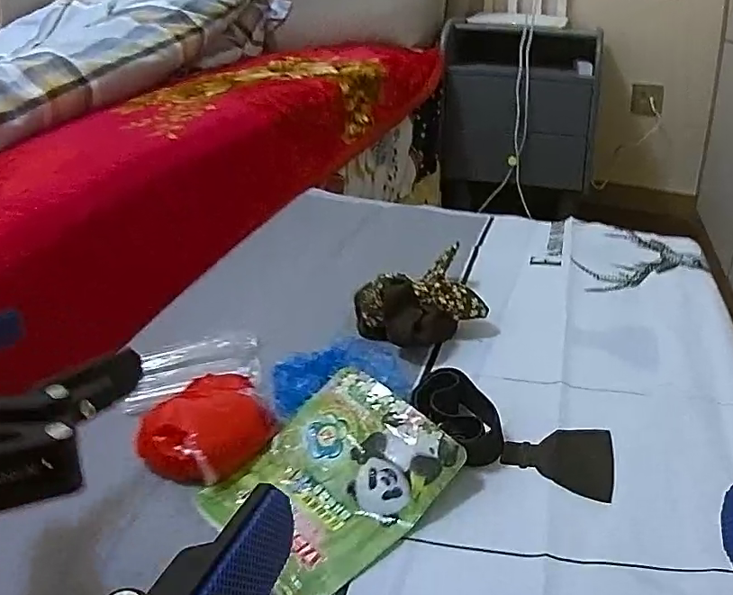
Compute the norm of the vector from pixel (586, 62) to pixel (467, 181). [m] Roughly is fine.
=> 0.38 meters
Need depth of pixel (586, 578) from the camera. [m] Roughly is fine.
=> 0.21 meters
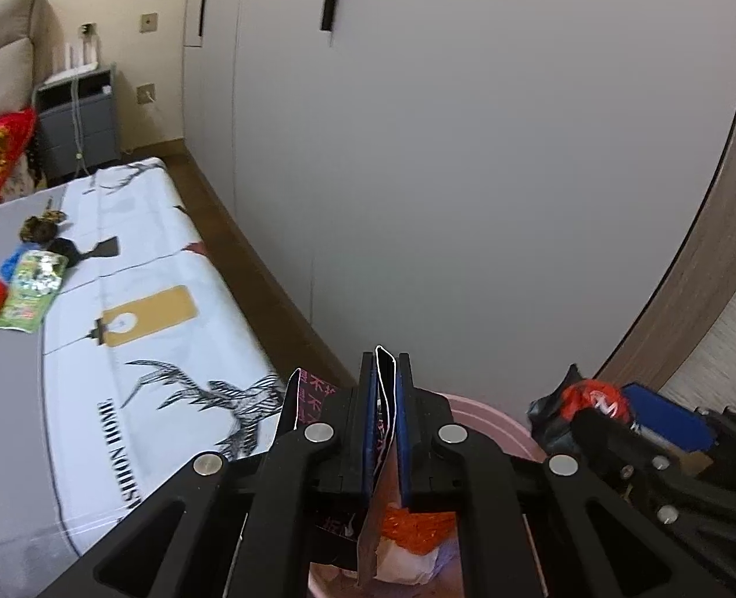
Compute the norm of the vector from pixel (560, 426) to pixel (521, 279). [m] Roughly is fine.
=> 0.18 meters
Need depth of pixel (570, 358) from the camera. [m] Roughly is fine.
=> 0.27 meters
